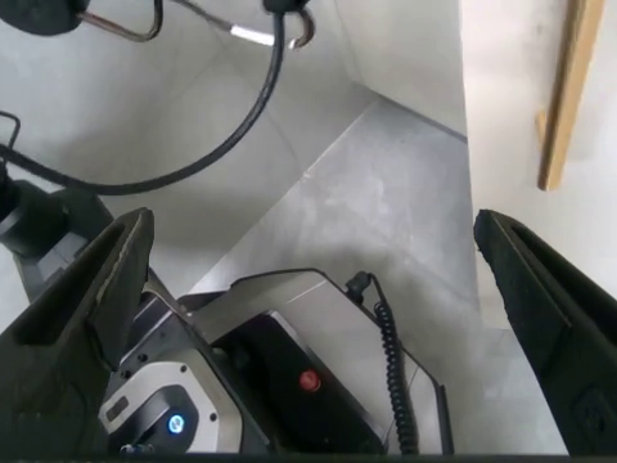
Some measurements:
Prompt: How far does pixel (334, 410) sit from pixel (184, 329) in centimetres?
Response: Approx. 32.3 cm

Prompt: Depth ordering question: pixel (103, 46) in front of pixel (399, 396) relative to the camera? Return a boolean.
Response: True

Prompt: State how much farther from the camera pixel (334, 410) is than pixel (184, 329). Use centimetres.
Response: Approx. 15.9 cm

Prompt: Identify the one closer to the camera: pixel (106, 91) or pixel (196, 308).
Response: Pixel (106, 91)

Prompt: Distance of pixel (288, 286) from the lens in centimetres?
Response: Approx. 83.0 cm

